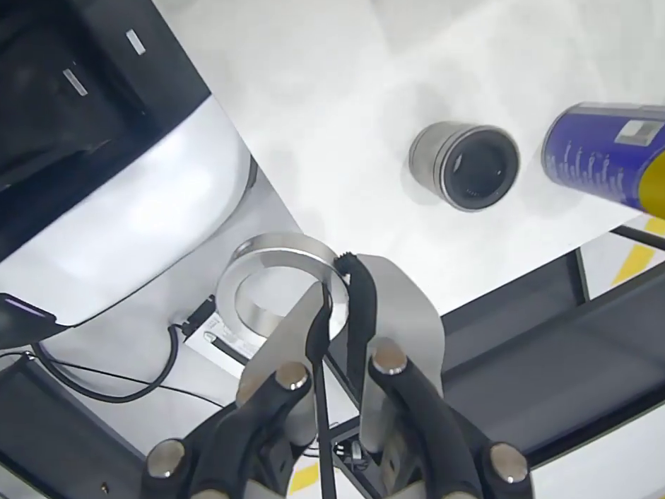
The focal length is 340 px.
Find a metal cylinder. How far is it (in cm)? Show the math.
Pixel: (468, 164)
Opposite edges: (440, 197), (487, 125)
Size in the image = √((487 − 440)² + (197 − 125)²) = 86 px
Actual size ≈ 4.8 cm
Distance = focal length × actual size ÷ size in the image = 340 × 4.8 ÷ 86 = 19.0 cm
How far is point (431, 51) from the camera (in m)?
0.23
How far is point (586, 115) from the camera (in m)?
0.23
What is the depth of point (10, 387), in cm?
87.7
